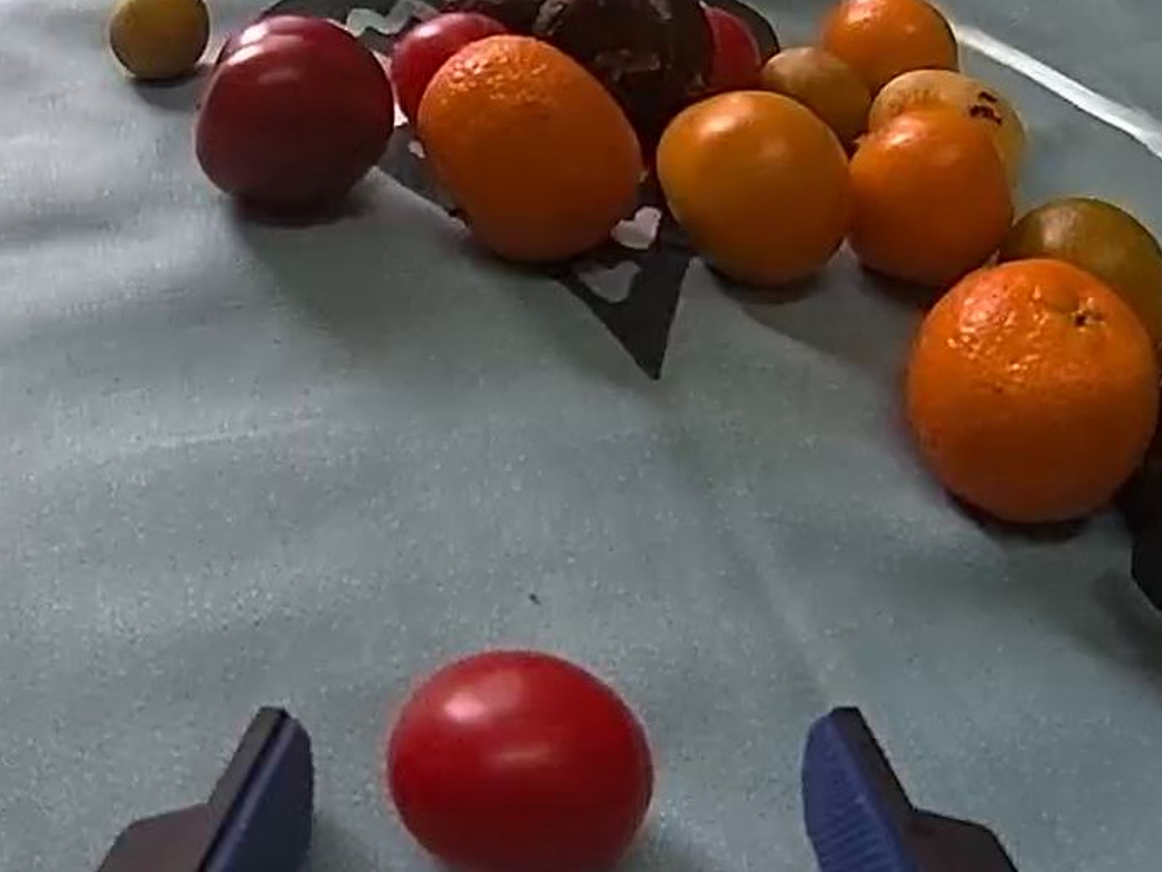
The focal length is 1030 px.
As a shutter curtain closes across the frame starting from the right, which is hidden last, the small yellow-green fruit @ column 159, row 25 or the lone red tomato @ column 518, row 769? the small yellow-green fruit
To start with the leftmost of the two items in the image, which should the arm pick up, the lone red tomato @ column 518, row 769 or the small yellow-green fruit @ column 159, row 25? the small yellow-green fruit
